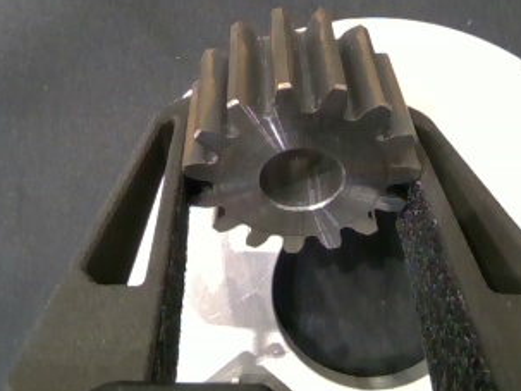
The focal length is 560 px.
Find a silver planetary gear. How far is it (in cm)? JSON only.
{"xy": [301, 140], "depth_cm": 9.6}
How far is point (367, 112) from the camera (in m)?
0.09
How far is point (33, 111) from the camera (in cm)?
15.1
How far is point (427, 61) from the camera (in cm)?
14.2
